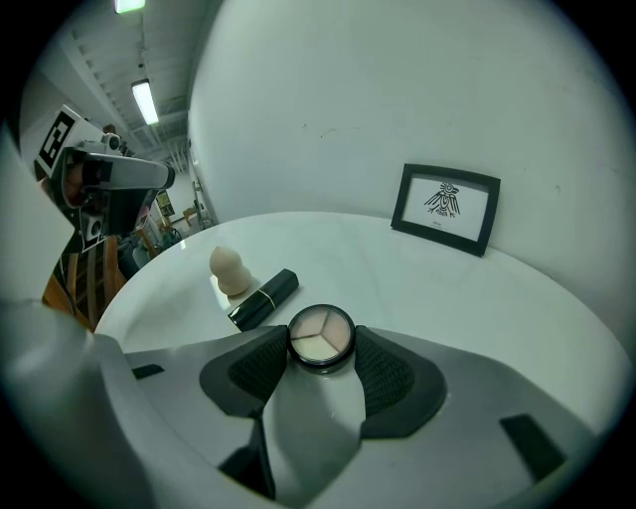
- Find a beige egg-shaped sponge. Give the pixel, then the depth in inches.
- (229, 271), 5.6 in
